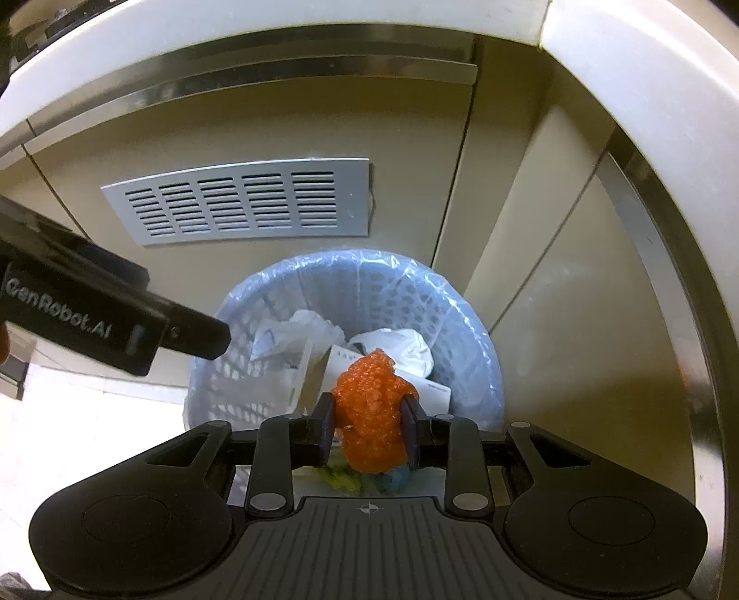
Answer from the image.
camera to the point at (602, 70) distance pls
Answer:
77 mm.
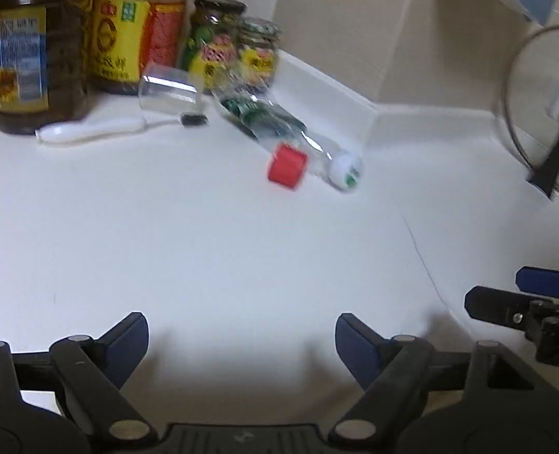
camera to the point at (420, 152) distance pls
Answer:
509 mm.
